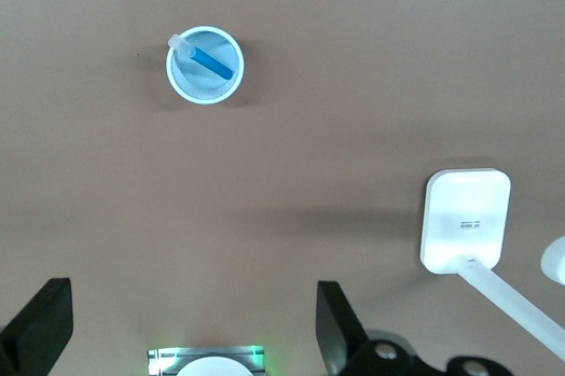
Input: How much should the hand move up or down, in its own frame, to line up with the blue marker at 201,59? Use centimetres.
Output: 11.6 centimeters up
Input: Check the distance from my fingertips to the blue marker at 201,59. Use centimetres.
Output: 38.1 centimeters
